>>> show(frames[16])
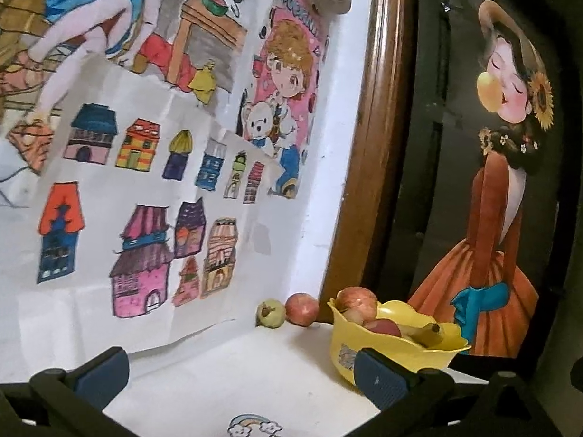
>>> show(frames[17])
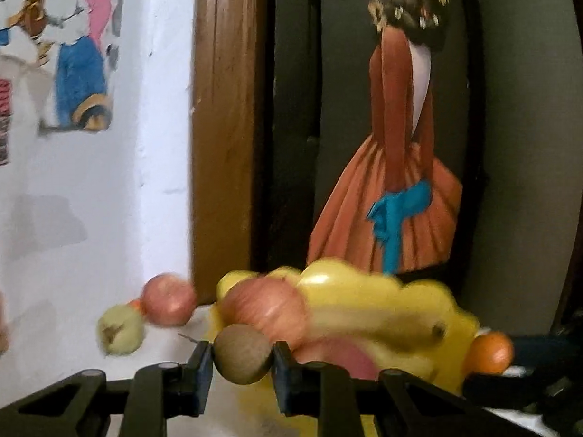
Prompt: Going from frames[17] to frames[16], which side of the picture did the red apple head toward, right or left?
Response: right

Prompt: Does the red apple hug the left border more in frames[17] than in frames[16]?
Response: yes

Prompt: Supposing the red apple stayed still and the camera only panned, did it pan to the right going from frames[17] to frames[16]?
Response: no

